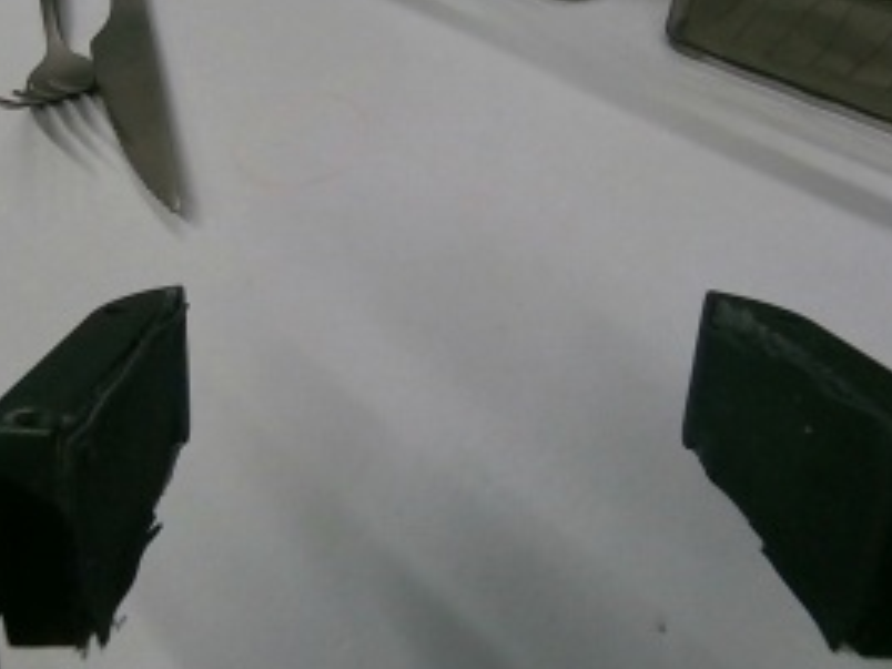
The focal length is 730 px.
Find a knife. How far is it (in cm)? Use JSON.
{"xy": [124, 44], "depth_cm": 23.8}
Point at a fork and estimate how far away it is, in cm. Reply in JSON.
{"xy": [64, 78], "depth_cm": 23.2}
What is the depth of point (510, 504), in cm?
13.4
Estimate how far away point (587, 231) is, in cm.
17.1
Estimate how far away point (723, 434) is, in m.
0.090
